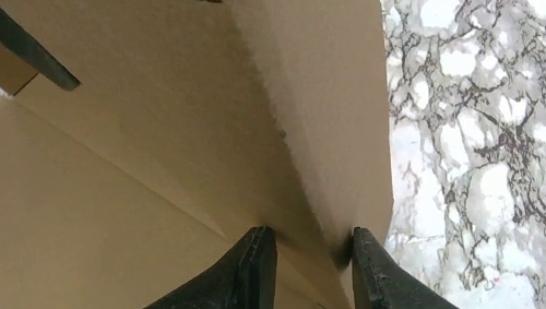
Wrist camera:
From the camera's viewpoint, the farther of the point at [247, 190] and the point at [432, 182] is the point at [432, 182].
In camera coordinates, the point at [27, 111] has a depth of 12.8 in.
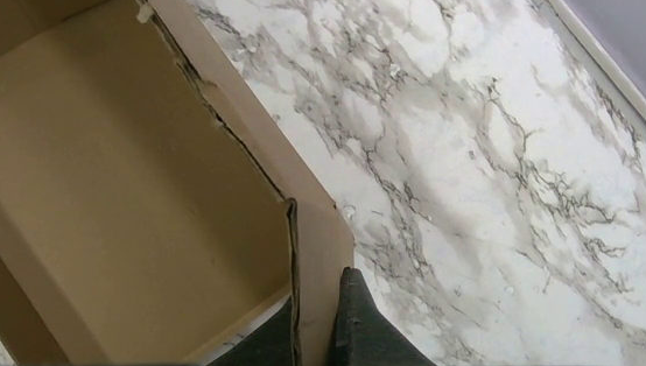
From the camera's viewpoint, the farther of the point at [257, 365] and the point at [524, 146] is the point at [524, 146].
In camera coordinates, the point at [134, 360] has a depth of 12.6 in.
